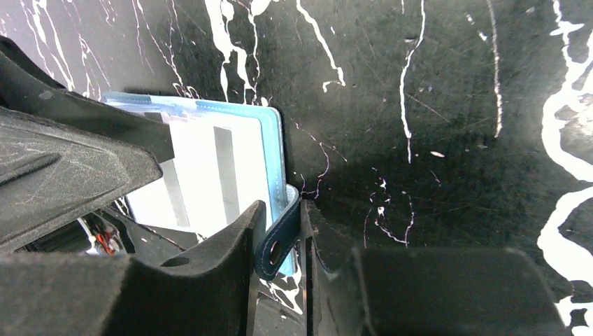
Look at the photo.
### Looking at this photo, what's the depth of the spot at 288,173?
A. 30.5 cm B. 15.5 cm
B

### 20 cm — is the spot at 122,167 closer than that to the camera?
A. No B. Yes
B

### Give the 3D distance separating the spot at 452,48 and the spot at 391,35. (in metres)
0.019 m.

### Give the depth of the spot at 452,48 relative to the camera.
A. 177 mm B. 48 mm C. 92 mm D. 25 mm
C

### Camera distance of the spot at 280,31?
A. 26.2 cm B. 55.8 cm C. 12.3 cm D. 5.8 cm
C

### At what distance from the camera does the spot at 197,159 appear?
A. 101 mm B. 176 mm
B

